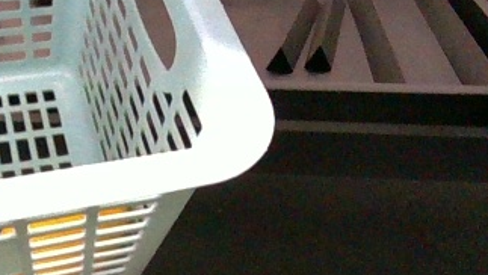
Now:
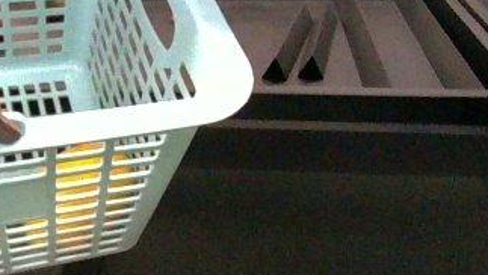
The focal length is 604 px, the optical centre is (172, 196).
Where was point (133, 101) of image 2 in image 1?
[129, 125]
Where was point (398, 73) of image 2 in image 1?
[411, 65]
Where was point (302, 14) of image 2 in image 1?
out of view
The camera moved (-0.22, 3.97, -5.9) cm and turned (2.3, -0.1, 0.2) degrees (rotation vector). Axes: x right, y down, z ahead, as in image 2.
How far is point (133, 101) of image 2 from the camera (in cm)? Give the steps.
Match in image 1: (129, 125)
Lens distortion: small
Corrected for the turn = (129, 125) rotated by (-2.3, 0.1, -0.2) degrees = (130, 150)
Disparity in y = 150 - 101 = 49 px
Pixels from centre = 150 - 196 = -46 px
Depth = (focal length · move down - pixels from centre · move ahead) / disparity = (604 · 3.97 - (-46) · (-5.9)) / 49 = (2397.88 - 271.4) / 49 = 2126.48 / 49 = 43.4 cm
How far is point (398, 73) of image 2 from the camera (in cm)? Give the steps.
Match in image 1: (411, 65)
Lens distortion: small
Corrected for the turn = (411, 65) rotated by (-2.3, 0.1, -0.2) degrees = (410, 89)
Disparity in y = 89 - 73 = 16 px
Pixels from centre = 89 - 196 = -107 px
Depth = (focal length · move down - pixels from centre · move ahead) / disparity = (604 · 3.97 - (-107) · (-5.9)) / 16 = (2397.88 - 631.3) / 16 = 1766.58 / 16 = 110.4 cm
